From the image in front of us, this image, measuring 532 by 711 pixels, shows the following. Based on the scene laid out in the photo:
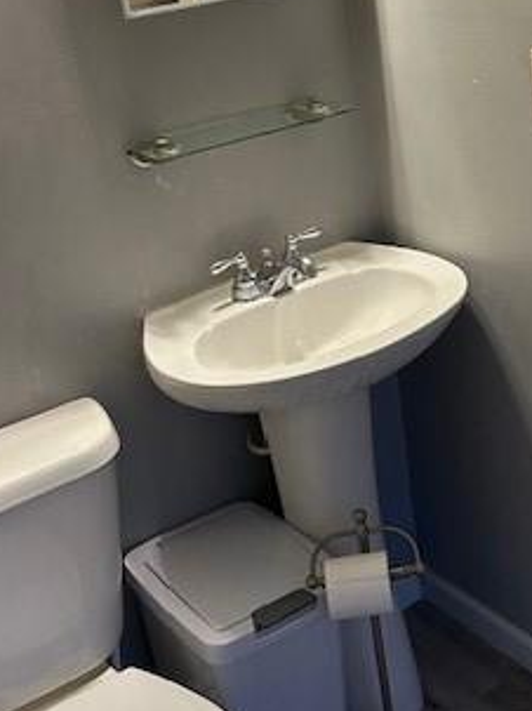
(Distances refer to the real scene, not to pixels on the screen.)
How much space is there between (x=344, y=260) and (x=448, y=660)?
82 cm

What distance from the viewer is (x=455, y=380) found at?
6.93 feet

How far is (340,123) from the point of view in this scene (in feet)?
6.79

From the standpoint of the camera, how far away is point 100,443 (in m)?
1.78

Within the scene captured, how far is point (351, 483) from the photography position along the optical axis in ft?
6.47

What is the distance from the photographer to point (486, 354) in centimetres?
201

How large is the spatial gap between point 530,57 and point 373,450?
0.80 m

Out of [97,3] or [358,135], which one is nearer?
[97,3]

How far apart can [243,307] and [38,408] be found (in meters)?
0.37

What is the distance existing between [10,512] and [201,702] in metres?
0.39

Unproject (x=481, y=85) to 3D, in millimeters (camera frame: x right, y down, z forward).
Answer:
(352, -440, 1777)

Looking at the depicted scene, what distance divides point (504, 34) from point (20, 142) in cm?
78

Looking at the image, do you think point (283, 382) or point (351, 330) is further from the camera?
point (351, 330)

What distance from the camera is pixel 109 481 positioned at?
1.81m

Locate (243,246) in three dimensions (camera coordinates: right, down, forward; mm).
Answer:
(-40, -199, 2036)

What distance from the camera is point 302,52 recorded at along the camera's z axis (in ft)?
6.55

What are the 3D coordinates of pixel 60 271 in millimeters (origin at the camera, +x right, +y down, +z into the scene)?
(-336, -140, 1869)

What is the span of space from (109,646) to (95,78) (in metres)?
0.90

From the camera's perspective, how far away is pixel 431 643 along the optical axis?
2321 millimetres

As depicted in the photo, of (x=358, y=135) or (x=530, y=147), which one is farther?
(x=358, y=135)

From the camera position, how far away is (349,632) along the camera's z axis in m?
2.03
